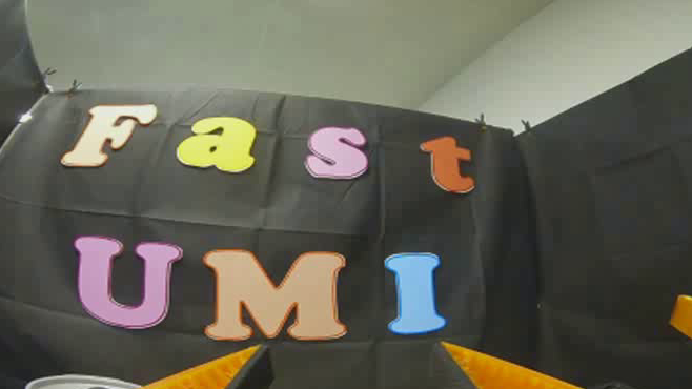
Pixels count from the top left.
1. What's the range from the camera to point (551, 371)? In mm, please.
That's 663 millimeters.
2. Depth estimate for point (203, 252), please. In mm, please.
674 millimeters or so.
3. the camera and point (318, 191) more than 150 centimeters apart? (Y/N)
N.
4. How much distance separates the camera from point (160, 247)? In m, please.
0.651 meters from the camera.
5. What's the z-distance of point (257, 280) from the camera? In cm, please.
68.0 centimeters from the camera.
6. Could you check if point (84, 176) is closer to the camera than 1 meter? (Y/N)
Y.
